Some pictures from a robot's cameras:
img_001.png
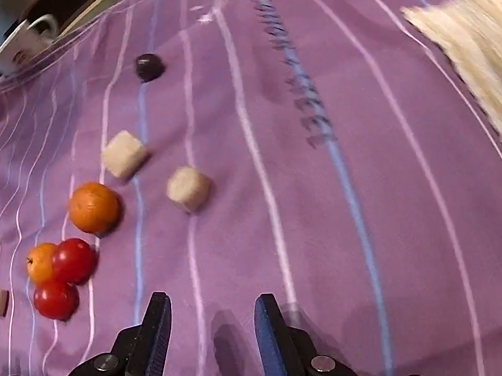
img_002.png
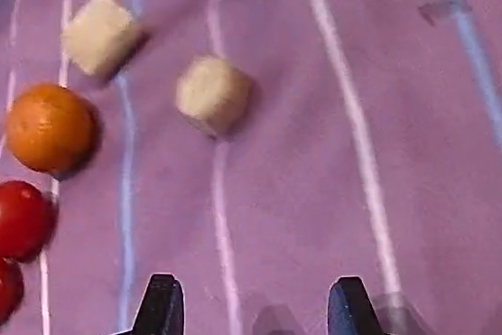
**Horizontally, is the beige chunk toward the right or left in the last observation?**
left

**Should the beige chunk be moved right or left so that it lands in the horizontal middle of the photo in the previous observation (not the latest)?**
right

